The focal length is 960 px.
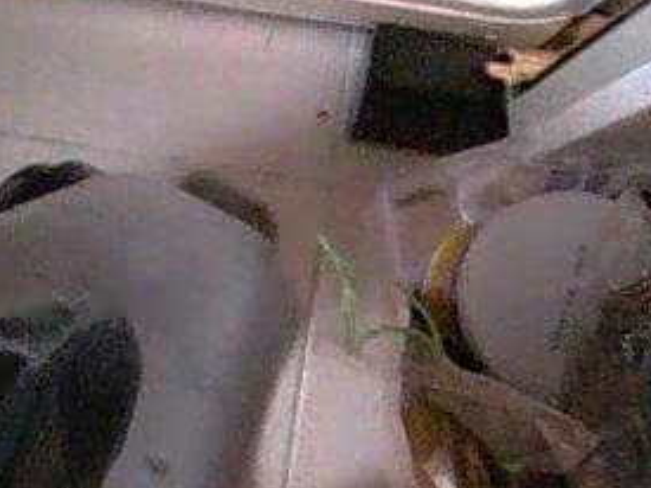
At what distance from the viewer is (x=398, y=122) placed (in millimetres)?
594

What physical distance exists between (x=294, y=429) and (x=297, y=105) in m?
0.21

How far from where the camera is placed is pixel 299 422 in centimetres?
61.4

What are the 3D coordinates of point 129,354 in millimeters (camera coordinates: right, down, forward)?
(-22, 12, 105)

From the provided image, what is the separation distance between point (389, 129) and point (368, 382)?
0.525 ft

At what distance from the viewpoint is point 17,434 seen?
0.07 metres

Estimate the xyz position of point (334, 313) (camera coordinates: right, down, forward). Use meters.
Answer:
(0.006, 0.045, 0.609)

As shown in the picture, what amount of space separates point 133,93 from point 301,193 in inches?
4.79

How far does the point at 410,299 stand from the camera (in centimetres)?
59.3

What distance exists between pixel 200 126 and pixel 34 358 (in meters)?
0.53

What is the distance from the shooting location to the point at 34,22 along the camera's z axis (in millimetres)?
592

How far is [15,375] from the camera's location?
0.08m

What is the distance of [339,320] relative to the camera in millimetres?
609

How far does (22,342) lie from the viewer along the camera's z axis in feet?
0.27

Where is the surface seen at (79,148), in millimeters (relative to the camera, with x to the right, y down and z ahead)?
(-154, -60, 602)

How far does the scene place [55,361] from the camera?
8.2cm
